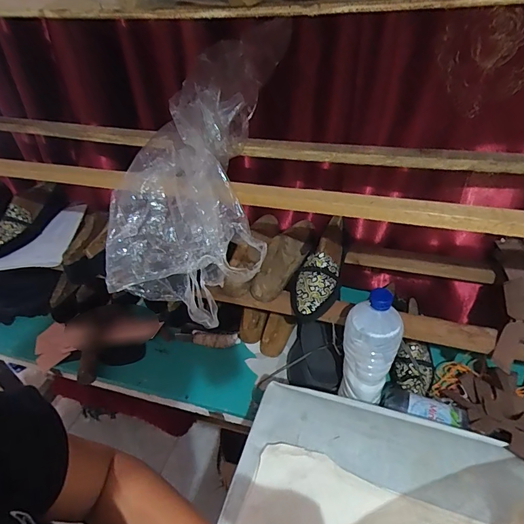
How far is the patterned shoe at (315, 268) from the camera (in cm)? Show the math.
Opposite edges: (332, 217), (318, 318)
Real size parallel to the image plane ≈ 19.0 cm
Apparent size = √((332 - 318)² + (318 - 217)²) = 102 px
Focal length ≈ 380 px
Distance = focal length × real size / apparent size = 380 × 19.0 / 102 = 70.8 cm
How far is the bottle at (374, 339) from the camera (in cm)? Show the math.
Opposite edges: (384, 287), (356, 399)
Real size parallel to the image plane ≈ 19.3 cm
Apparent size = √((384 - 356)² + (399 - 287)²) = 115 px
Distance = focal length × real size / apparent size = 380 × 19.3 / 115 = 63.8 cm
